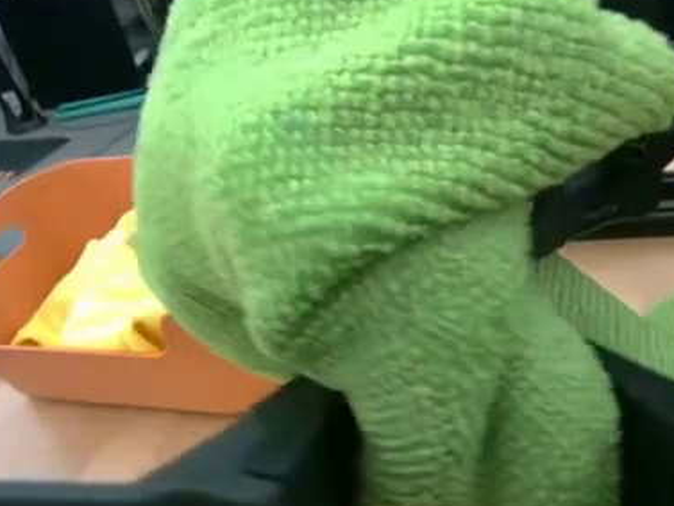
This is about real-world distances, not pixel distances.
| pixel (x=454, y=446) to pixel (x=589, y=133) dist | 4cm |
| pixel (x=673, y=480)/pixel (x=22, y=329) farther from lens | Pixel (x=22, y=329) |
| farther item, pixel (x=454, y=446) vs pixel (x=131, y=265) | Pixel (x=131, y=265) |
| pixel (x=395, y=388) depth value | 7cm |
